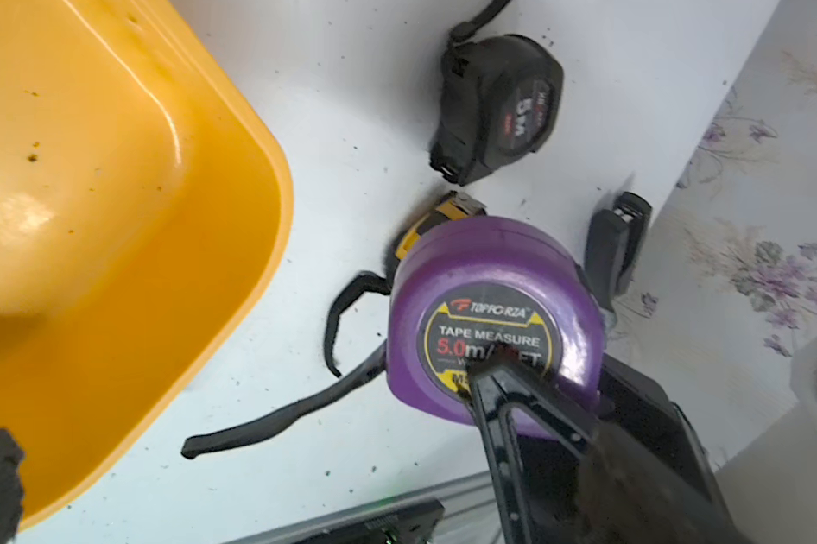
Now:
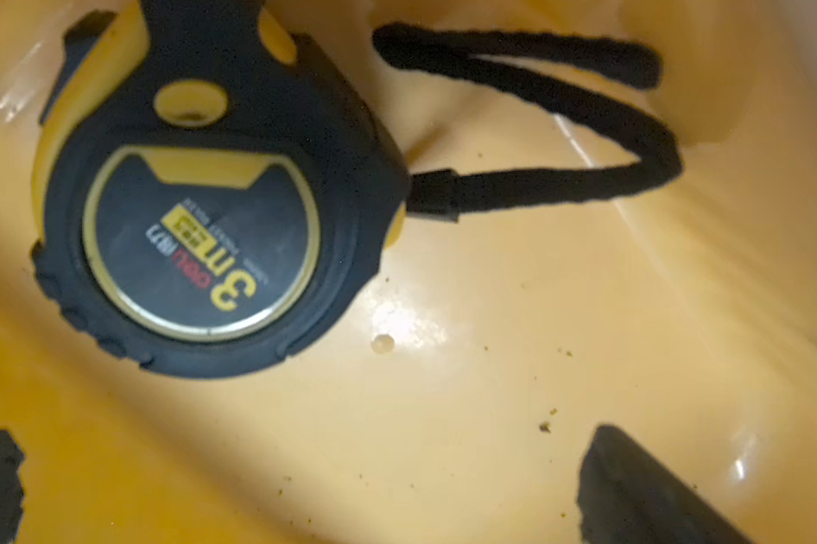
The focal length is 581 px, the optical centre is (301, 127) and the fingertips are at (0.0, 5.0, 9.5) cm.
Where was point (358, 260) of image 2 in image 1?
out of view
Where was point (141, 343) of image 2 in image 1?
out of view
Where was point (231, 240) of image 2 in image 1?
out of view
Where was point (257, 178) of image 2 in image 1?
out of view
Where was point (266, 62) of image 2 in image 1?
out of view
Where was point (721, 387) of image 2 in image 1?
[152, 107]
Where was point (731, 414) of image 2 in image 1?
[163, 126]
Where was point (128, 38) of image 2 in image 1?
out of view
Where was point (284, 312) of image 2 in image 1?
out of view
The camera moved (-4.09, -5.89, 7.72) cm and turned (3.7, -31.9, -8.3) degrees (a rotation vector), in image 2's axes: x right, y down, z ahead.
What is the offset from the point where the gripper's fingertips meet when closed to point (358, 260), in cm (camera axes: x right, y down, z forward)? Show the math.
Same point in image 1: out of view, so can't triangulate
Depth: about 10.5 cm
Right of the camera: about 1.0 cm
Down from the camera: about 2.2 cm
From the fingertips = (right, down, depth) - fingertips = (1.0, 2.2, 10.5) - (0.0, 5.0, 9.5) = (1.0, -2.8, 1.0) cm
If I closed now, would that point be between the fingertips? no
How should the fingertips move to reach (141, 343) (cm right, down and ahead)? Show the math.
Same point in image 1: out of view, so can't triangulate
Depth: about 10.7 cm
Right of the camera: about -3.0 cm
Down from the camera: about 3.7 cm
From the fingertips = (right, down, depth) - fingertips = (-3.0, 3.7, 10.7) - (0.0, 5.0, 9.5) = (-3.0, -1.3, 1.2) cm
If I closed now, would that point be between the fingertips? no
